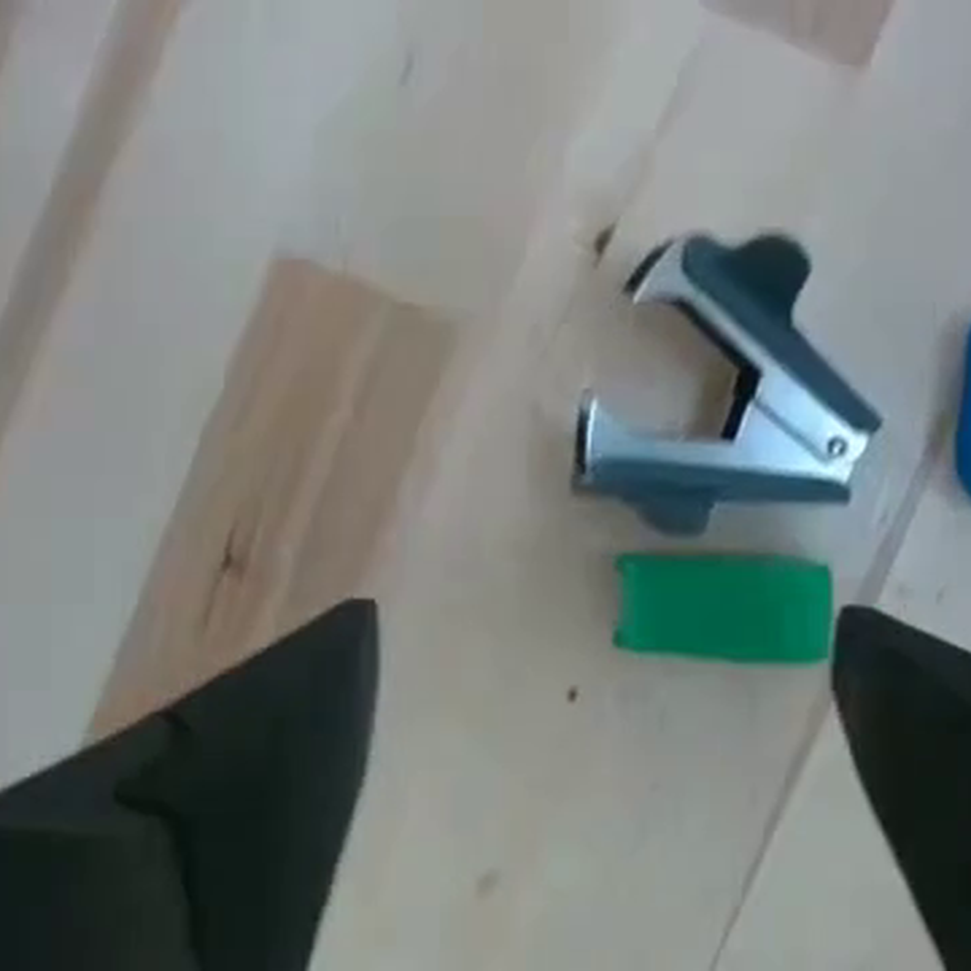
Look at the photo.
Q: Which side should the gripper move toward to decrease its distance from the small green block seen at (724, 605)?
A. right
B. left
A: A.
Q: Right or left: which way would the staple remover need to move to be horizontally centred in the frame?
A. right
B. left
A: B.
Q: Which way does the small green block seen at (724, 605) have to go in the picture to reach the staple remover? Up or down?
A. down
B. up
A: B.
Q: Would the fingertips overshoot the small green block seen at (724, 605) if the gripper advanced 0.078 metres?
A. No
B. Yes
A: B.
